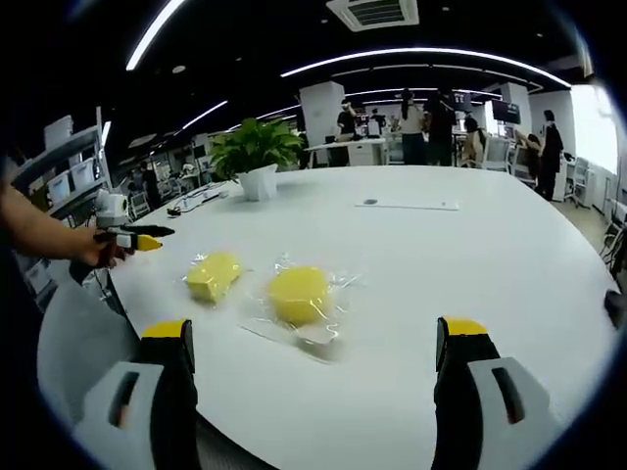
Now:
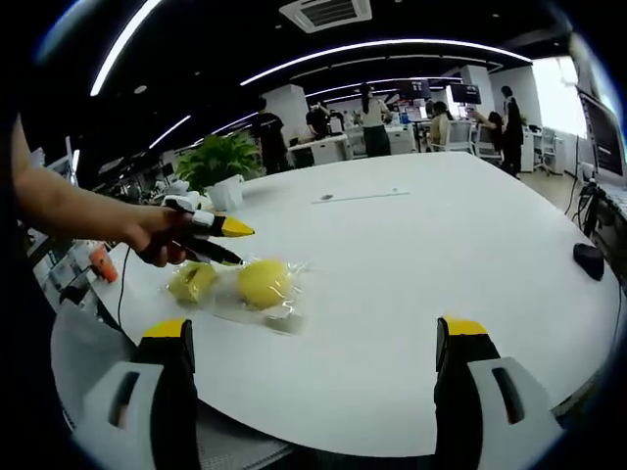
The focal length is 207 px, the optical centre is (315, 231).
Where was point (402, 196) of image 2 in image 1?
[450, 212]
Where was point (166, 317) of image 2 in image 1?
[175, 315]
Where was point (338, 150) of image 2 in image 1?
[375, 153]
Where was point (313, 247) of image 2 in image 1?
[357, 257]
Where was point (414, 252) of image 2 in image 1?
[468, 278]
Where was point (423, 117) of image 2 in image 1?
[462, 131]
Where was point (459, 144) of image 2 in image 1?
[496, 163]
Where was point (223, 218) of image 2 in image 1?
moved
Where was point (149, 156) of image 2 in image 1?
[181, 136]
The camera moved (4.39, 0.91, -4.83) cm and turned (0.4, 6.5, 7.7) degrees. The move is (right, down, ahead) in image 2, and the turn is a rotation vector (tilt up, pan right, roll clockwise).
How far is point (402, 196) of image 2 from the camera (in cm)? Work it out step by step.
Same point in image 1: (450, 212)
Lens distortion: too large to triangulate
Estimated depth ≈ 52.3 cm
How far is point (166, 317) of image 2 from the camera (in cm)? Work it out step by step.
Same point in image 1: (175, 315)
Lens distortion: too large to triangulate
Estimated depth ≈ 30.2 cm
